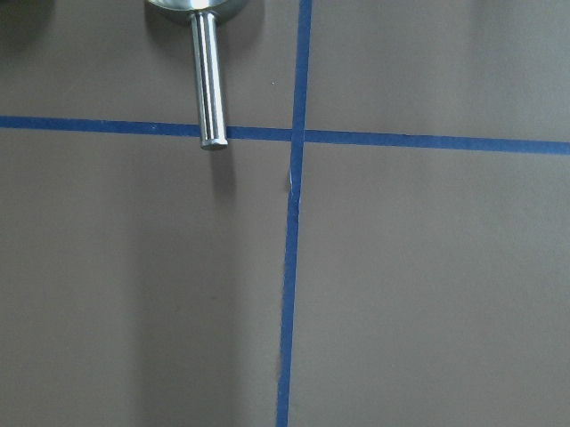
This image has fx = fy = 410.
pixel 161,331 distance to camera: 35cm
distance between pixel 521,253 and pixel 271,237: 21cm
real distance pixel 287,75 to pixel 400,108: 10cm
depth to pixel 287,75: 34cm
pixel 400,108 depth estimate: 33cm
pixel 36,303 camera range: 35cm
distance camera to pixel 500,183: 34cm
pixel 521,253 camera range: 34cm
